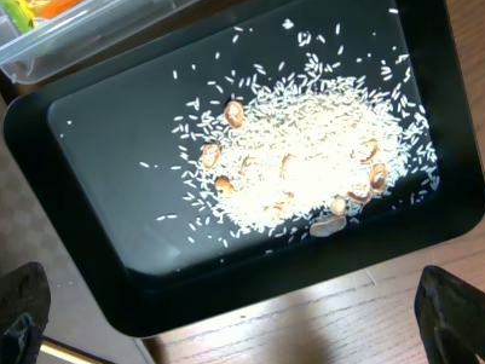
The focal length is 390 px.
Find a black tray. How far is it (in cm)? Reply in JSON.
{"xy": [162, 283], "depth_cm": 31.5}
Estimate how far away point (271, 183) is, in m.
0.285
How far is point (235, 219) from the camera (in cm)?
29.5
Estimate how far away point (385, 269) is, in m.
0.310
